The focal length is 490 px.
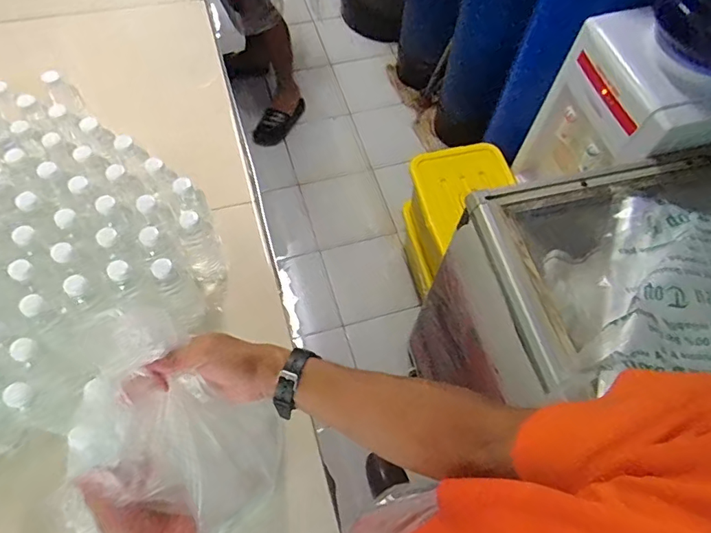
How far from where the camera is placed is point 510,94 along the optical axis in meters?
1.497

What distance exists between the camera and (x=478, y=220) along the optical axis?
880mm

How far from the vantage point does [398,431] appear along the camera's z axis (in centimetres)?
45.4

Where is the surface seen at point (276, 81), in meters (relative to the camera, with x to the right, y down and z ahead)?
(-0.321, -0.751, 1.974)

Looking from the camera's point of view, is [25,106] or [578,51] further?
[578,51]

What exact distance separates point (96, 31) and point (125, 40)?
0.069 metres

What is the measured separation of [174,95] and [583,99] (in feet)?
3.495

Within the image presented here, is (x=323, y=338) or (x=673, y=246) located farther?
(x=323, y=338)

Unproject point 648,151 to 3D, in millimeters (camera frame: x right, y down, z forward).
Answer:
(595, -234, 988)

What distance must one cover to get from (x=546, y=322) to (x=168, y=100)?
117.4 centimetres

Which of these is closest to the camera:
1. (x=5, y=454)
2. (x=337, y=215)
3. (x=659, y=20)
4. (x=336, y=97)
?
(x=5, y=454)

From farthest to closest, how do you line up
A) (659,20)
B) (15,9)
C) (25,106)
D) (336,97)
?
1. (336,97)
2. (15,9)
3. (659,20)
4. (25,106)

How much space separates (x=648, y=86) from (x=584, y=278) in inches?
15.00

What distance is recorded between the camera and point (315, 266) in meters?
1.688

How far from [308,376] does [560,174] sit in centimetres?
106.3

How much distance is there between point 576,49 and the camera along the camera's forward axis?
1050 millimetres

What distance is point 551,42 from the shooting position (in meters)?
1.239

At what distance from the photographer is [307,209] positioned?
187.4cm

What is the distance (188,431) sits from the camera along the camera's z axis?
1.602ft

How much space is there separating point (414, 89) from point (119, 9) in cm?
133.7

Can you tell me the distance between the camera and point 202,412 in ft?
1.628

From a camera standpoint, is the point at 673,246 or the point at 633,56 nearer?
the point at 673,246

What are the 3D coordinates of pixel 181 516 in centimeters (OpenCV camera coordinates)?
(-18.2, 26.1, 50.9)
